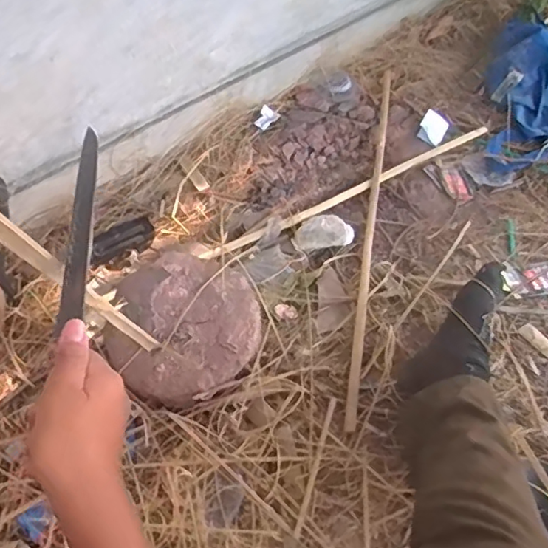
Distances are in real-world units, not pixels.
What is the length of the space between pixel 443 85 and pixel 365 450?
0.827 m

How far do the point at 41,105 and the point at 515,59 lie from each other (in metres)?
0.895

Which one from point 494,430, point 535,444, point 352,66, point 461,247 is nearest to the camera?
point 494,430

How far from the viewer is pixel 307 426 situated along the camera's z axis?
2.532 feet

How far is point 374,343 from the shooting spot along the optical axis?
0.850m

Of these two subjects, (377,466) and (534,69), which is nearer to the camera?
(377,466)

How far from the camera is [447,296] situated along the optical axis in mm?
887

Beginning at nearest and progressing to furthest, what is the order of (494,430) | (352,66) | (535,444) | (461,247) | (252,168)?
(494,430) → (535,444) → (461,247) → (252,168) → (352,66)

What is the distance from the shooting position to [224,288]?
784 millimetres

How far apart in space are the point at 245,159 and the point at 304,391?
481 millimetres

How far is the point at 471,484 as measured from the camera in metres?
0.557

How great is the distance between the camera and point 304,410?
78.6cm

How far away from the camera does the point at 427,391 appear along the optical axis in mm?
722

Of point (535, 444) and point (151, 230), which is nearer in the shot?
point (535, 444)

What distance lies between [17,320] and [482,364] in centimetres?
68.3

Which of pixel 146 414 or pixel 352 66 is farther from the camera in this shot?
pixel 352 66

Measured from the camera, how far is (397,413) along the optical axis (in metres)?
0.778

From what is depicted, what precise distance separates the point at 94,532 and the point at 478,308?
0.591 m

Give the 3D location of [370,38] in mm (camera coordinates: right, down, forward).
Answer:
(209, -512, 1198)

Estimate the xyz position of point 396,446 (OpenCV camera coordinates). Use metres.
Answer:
(0.168, 0.236, 0.757)

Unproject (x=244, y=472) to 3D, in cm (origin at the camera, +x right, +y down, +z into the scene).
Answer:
(-4.0, 26.6, 74.1)

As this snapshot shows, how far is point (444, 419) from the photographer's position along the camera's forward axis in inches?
25.98

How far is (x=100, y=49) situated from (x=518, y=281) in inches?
29.28
